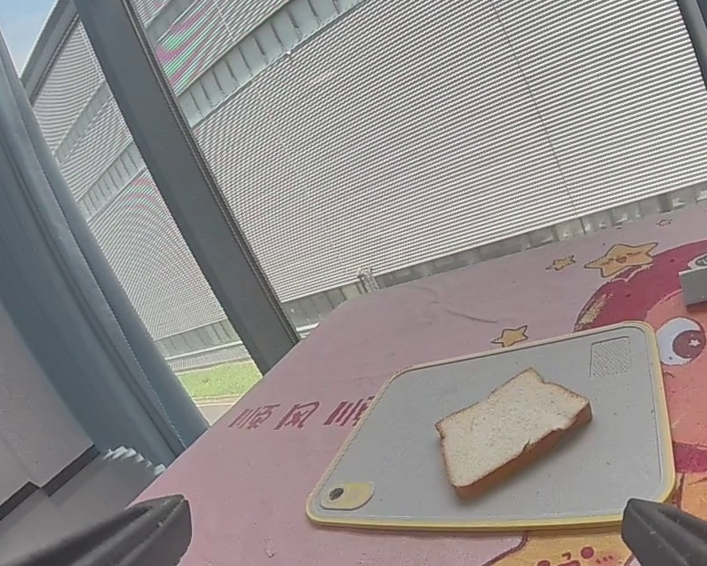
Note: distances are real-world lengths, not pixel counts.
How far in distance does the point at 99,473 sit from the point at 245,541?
100.65 inches

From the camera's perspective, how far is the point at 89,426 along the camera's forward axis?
2314 mm

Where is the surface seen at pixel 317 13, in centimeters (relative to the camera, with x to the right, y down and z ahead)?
(-9.4, -62.3, 98.9)

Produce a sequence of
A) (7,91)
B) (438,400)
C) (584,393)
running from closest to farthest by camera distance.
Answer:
1. (584,393)
2. (438,400)
3. (7,91)

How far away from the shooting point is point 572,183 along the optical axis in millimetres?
890

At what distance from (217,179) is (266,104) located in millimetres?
331

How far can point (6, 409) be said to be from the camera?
7.414 ft

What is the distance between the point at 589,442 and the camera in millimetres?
240

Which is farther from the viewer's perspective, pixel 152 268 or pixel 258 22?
pixel 152 268

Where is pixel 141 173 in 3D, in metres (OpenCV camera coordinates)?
(-0.738, -0.373, 1.530)

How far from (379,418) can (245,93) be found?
3.545 feet

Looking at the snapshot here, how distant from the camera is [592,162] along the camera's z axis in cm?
84.8

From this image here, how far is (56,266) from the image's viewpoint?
1.619m

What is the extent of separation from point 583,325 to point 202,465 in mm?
392

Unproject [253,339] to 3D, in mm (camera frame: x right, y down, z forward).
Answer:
(-318, 179, 1461)

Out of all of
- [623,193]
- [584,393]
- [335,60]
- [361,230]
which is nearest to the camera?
[584,393]

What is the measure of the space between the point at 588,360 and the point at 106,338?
5.670ft

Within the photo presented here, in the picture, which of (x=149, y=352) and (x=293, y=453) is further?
(x=149, y=352)

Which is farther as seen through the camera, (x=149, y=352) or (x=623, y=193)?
(x=149, y=352)

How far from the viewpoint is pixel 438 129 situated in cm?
98.5

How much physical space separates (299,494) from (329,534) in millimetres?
62

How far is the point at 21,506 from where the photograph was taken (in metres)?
2.352

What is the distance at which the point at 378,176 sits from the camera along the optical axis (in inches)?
44.13
